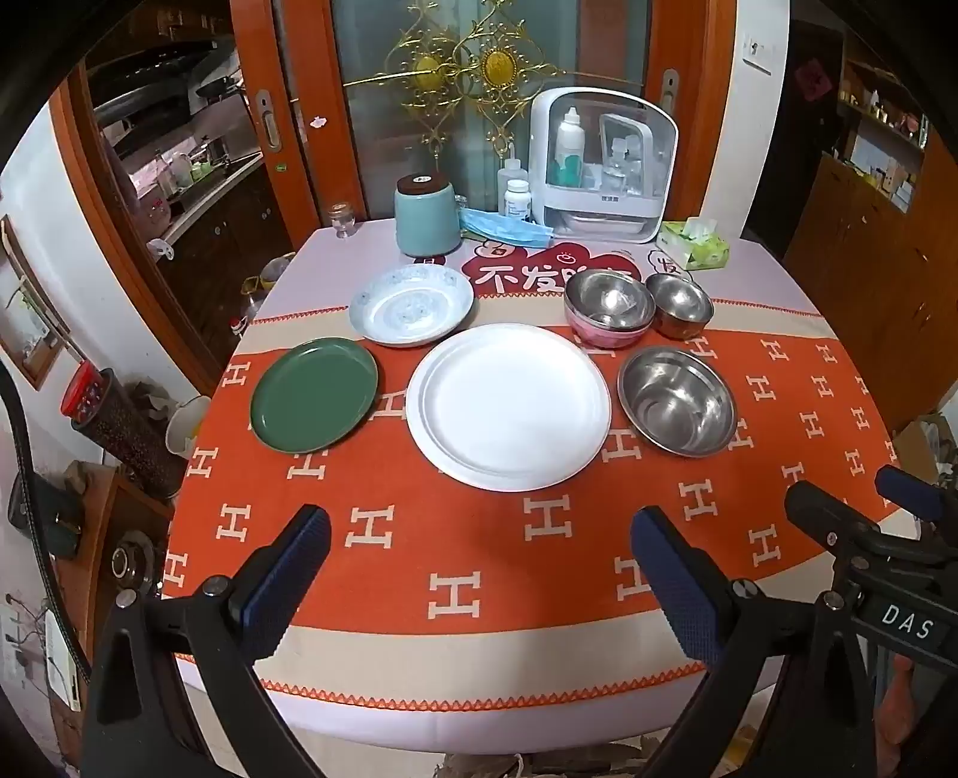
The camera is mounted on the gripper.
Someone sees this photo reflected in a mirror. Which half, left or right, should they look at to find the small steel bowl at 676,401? left
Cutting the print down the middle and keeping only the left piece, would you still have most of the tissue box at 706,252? no
